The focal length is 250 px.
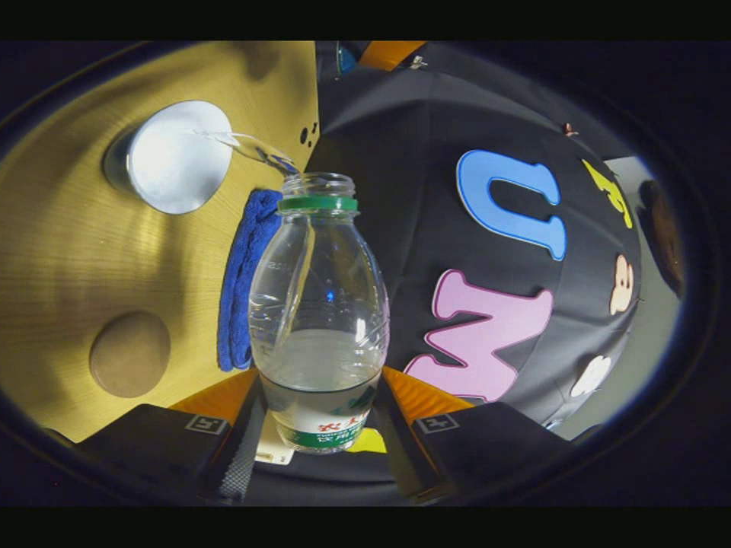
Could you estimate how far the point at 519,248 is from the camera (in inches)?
16.22

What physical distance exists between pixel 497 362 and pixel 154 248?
0.607 m

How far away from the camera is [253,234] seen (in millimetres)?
268

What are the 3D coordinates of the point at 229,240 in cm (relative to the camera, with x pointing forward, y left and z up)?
(24.5, 15.5, 4.6)

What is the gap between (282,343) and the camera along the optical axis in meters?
0.083

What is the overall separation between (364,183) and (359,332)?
17.11 inches

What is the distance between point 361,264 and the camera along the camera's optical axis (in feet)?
0.302

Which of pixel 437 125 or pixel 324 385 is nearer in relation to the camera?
pixel 324 385

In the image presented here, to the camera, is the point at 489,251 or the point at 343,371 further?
the point at 489,251

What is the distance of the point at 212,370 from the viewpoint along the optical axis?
281 mm

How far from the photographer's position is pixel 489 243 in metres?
0.421

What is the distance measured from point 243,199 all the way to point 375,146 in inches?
13.31

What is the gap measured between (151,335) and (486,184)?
55.1 cm

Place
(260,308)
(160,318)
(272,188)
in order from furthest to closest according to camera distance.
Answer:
(272,188) → (160,318) → (260,308)

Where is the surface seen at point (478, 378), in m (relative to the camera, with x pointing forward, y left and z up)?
(0.455, -0.266, -0.257)

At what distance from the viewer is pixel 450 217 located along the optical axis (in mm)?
429

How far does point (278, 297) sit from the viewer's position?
0.082 meters
